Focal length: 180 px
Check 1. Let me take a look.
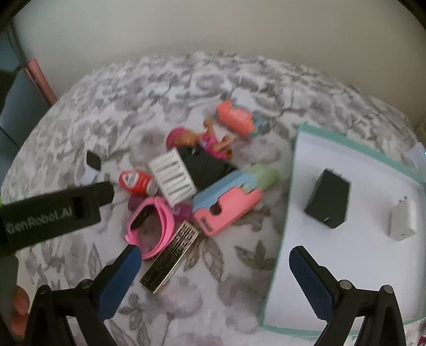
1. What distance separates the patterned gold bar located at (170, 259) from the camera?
Somewhere near 15.2cm.
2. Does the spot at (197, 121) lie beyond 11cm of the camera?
Yes
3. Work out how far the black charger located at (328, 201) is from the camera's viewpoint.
It's 14.7cm away.
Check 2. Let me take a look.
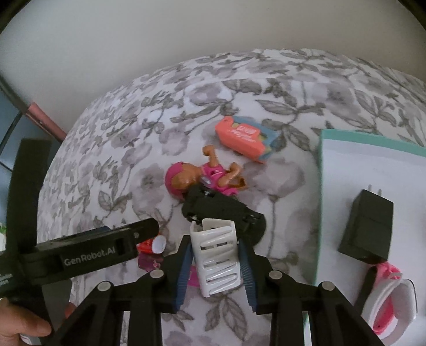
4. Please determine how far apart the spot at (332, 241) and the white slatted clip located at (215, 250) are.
Roughly 10.4cm in a straight line.
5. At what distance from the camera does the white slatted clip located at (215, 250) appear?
It's roughly 9.7cm from the lens.
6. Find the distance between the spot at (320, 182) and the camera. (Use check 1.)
The camera is 16.0cm from the spot at (320, 182).
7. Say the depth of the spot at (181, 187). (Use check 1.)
I'd estimate 17.3cm.
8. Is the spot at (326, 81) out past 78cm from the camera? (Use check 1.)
No
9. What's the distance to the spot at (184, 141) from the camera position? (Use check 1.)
Roughly 19.9cm from the viewpoint.
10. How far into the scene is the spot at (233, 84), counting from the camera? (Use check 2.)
It's roughly 25.8cm from the lens.
